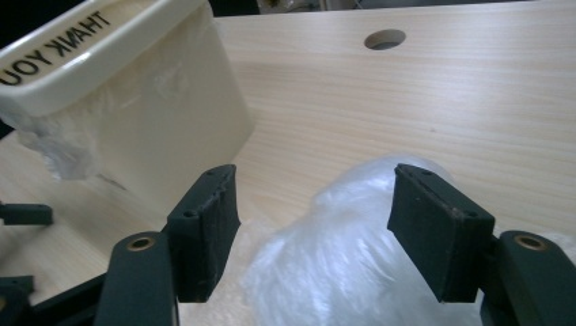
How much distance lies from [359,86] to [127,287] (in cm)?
30.8

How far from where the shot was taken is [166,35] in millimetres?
207

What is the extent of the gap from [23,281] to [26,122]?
14.1 cm

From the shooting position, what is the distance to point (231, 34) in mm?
512

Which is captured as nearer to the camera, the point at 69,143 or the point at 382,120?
the point at 69,143

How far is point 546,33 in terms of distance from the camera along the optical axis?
0.959 feet

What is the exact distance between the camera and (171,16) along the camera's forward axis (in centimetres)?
20.6

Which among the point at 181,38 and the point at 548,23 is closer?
the point at 181,38

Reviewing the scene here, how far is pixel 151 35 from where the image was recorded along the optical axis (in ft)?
0.65

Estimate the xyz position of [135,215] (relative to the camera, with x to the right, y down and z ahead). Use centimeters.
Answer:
(-15.0, 5.1, 29.1)

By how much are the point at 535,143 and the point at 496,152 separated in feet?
0.09

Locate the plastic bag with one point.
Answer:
(340,272)

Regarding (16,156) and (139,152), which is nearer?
(139,152)

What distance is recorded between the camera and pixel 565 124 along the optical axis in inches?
8.74

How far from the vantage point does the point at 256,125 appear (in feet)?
1.07

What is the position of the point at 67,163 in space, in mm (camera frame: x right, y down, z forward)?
(-165, 0, 220)

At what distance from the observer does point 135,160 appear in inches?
8.57

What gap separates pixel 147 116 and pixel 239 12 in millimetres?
1550
